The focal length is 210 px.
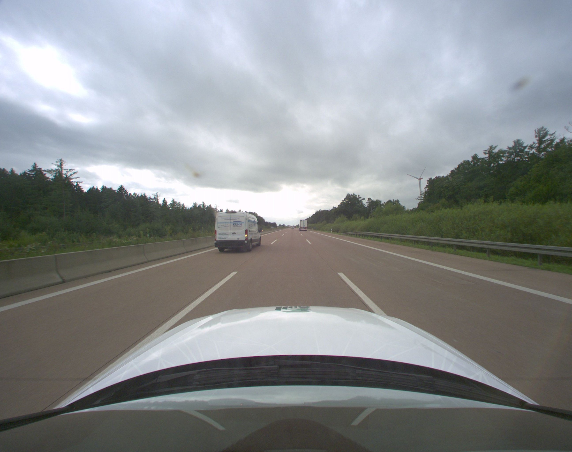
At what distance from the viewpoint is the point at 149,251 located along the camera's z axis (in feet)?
32.8

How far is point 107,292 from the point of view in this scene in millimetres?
5031

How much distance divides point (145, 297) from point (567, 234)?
587 inches

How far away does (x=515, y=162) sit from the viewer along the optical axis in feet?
239

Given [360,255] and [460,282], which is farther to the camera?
[360,255]

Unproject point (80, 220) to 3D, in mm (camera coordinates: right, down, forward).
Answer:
(-43802, -867, 44768)

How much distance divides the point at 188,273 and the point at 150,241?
523 cm

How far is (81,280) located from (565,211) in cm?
2000

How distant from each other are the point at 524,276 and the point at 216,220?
11.3 metres

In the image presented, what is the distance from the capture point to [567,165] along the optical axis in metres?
37.0

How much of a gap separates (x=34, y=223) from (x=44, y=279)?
193 ft

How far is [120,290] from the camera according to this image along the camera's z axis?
537 centimetres

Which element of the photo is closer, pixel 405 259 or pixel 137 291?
pixel 137 291

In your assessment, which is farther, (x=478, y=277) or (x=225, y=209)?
(x=225, y=209)

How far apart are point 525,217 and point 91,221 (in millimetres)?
68653

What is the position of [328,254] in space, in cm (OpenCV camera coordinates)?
(205, 159, 1152)

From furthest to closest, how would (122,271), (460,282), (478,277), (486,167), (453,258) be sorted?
(486,167), (453,258), (122,271), (478,277), (460,282)

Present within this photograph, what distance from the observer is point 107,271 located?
753 cm

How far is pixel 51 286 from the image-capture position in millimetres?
5732

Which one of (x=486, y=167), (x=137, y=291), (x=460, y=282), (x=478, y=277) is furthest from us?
(x=486, y=167)

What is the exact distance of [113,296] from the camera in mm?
4866

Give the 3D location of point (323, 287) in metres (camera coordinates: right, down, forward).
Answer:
(0.84, 1.55, 5.36)

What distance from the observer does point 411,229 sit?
21.9 metres
